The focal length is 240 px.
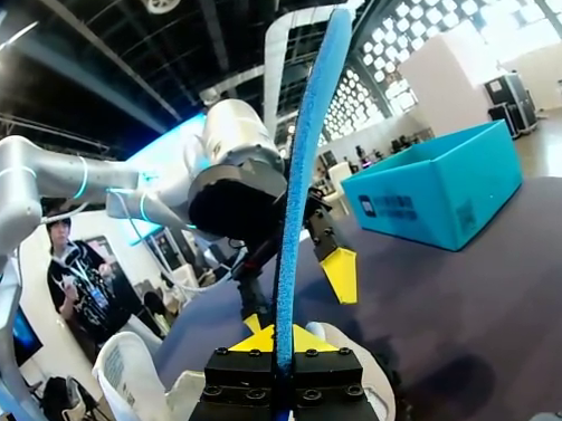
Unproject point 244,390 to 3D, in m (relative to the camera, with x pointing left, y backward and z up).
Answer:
(0.013, -0.061, -0.060)

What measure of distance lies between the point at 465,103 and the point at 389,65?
2603 mm

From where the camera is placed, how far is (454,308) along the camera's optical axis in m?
0.189

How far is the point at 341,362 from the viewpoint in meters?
0.069

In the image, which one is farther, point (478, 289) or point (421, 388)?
point (478, 289)

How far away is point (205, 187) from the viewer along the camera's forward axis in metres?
0.191

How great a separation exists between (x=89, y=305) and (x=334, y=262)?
5.516ft

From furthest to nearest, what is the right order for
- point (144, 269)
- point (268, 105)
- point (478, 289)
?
point (268, 105)
point (144, 269)
point (478, 289)

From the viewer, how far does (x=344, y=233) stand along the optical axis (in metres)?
0.662

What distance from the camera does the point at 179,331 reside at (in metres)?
0.559

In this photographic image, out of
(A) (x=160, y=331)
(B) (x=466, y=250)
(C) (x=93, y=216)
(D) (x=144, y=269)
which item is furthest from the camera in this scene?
(D) (x=144, y=269)

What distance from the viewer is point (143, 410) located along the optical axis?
9.7cm

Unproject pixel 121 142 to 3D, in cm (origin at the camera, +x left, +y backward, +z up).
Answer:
(414.1, -495.6, 192.1)

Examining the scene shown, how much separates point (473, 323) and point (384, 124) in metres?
7.519

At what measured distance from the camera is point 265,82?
234.97 inches

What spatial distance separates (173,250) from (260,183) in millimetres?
4572

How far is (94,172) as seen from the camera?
43.2 centimetres

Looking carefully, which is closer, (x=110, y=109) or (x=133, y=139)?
(x=110, y=109)

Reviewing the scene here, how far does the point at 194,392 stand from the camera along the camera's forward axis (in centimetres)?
12.2

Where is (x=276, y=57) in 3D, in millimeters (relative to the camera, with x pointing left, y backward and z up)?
(134, -5276, 4074)

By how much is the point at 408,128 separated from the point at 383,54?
2379mm

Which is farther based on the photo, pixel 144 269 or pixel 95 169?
pixel 144 269

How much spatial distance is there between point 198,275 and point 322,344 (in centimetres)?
463.9
